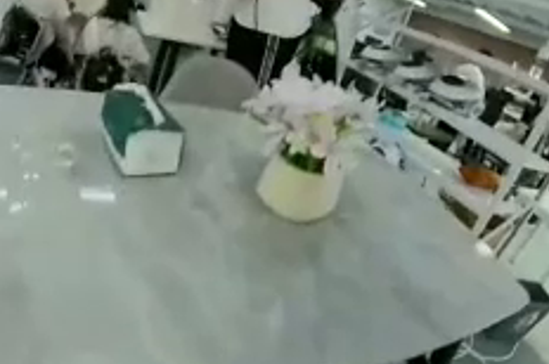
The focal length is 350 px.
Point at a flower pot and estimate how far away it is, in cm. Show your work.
Position in the image: (296, 195)
Endpoints: (259, 186), (339, 190)
Span in the image = sqrt((339 - 259)**2 + (190 - 186)**2) = 80 px
Actual span ~ 11.6 cm
Distance from the camera = focal length * actual span / span in the image = 350 * 11.6 / 80 = 50.8 cm
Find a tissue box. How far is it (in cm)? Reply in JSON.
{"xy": [143, 135], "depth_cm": 45.5}
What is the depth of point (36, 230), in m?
0.34
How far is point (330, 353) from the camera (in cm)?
32.8
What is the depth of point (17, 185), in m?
0.38
